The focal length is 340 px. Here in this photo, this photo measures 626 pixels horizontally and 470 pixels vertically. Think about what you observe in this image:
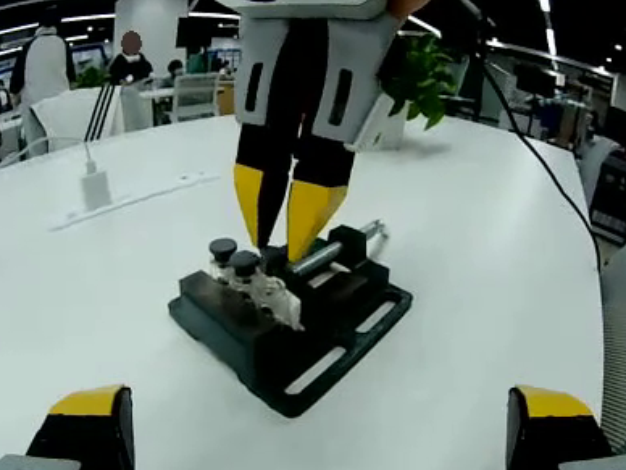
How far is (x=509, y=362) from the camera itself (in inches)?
8.35

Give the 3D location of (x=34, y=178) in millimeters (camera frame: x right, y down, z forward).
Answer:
(-615, -131, 563)

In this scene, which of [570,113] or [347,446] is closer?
[347,446]

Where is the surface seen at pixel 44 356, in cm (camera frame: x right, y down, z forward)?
(-20.1, 8.8, 18.4)

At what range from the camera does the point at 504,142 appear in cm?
120.3

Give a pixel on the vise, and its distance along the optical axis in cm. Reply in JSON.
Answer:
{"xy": [302, 339], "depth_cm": 20.6}

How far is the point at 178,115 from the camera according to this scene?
2864 millimetres

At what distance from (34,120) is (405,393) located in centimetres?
111.8

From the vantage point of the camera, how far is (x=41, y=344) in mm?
192

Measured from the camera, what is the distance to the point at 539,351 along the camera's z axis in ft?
0.720

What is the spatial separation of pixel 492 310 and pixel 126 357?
29.7 cm

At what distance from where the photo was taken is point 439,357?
22.0 centimetres

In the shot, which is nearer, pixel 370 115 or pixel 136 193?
pixel 370 115

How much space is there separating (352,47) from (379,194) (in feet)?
1.250

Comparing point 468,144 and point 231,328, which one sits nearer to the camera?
point 231,328

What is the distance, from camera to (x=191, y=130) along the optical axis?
3.135ft

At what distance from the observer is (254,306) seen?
195 mm

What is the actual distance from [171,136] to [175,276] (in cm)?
72.8
